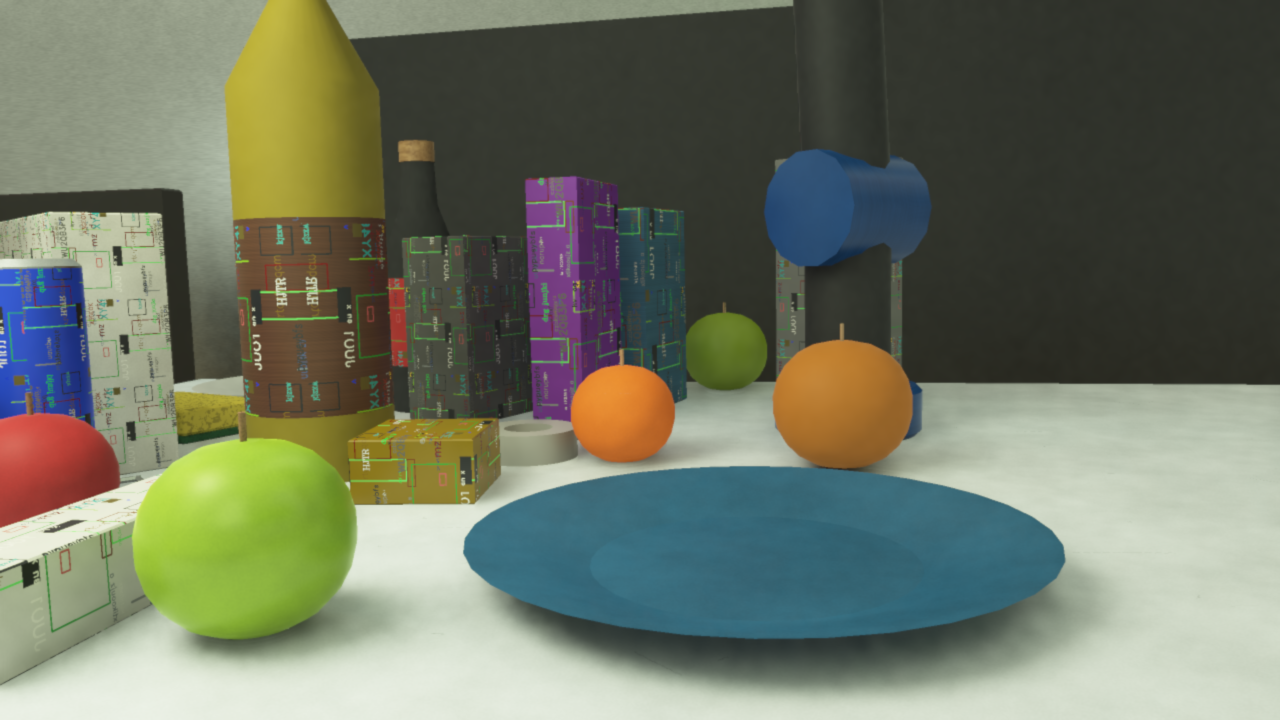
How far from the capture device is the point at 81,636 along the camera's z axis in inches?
13.14

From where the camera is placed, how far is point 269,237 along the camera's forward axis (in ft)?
1.806

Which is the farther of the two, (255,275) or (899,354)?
(899,354)

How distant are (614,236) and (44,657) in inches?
19.91

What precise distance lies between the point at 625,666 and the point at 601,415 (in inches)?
11.22

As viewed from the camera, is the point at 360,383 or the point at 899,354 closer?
the point at 360,383

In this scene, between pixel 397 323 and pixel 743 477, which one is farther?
pixel 397 323

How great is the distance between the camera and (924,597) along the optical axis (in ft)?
1.108

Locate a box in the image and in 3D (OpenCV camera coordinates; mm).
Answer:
(571, 287), at (-48, -51, 680)

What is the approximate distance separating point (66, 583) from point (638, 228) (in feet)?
1.721

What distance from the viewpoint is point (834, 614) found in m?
0.335

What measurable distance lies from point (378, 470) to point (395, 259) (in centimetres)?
34.6

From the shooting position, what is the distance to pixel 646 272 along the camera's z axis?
0.785 meters

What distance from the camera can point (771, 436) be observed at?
688mm

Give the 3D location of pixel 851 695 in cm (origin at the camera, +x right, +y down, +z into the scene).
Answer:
(6.1, 9.7, 28.2)

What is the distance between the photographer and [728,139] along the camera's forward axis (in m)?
1.105

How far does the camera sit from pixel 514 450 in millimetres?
605

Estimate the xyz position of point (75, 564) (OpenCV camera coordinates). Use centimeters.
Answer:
(-19.3, 7.0, 33.1)
